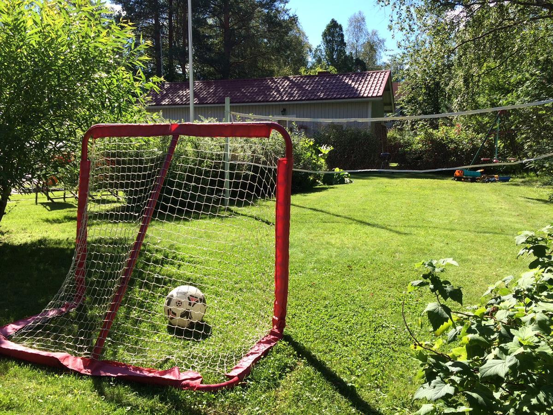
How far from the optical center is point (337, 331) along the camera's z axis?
3842 mm

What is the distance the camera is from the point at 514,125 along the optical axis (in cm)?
1268

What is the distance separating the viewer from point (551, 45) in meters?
13.7

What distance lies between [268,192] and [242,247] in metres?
1.63

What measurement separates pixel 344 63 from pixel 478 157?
1608 inches

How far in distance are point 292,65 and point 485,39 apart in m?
27.4

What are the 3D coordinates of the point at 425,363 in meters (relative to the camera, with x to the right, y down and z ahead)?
(0.65, 0.68, 1.77)

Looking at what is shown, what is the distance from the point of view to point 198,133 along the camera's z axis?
11.6 ft

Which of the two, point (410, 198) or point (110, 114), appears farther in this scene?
point (410, 198)

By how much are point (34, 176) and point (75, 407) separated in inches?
166

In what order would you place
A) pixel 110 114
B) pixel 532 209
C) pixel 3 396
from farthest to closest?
pixel 532 209
pixel 110 114
pixel 3 396

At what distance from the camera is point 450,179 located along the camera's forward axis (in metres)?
16.0

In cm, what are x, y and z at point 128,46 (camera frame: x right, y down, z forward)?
(-244, -265, 668)

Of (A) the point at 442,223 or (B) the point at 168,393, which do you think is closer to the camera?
(B) the point at 168,393

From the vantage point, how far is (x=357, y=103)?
19297 mm

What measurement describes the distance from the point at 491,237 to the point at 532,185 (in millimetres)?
8435

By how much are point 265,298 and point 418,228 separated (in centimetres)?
442

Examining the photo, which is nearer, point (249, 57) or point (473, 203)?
point (473, 203)

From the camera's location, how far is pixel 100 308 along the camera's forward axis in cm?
430

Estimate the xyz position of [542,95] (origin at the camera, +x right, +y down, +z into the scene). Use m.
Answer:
(8.19, -3.44, 12.43)

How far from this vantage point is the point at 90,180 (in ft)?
14.6

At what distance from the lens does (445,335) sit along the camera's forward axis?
360cm

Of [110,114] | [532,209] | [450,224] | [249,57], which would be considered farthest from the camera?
[249,57]
